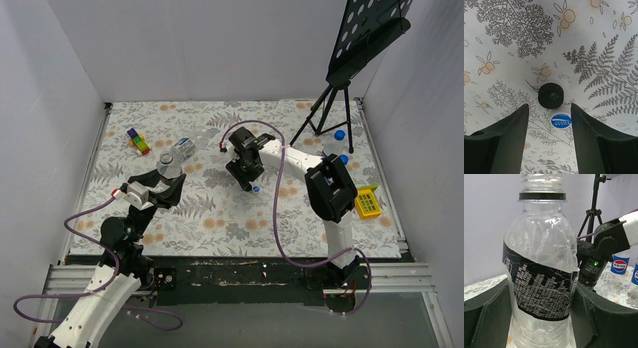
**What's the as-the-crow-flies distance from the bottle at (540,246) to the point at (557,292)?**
Roughly 0.032 m.

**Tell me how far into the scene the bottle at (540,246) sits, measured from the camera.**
Roughly 0.085 m.

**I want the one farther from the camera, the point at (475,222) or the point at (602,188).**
The point at (602,188).

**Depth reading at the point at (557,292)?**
Roughly 0.094 m.

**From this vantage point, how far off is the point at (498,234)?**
Roughly 0.666 m.

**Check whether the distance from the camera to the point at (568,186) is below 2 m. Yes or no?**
Yes.

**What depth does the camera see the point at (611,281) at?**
Roughly 0.646 m.

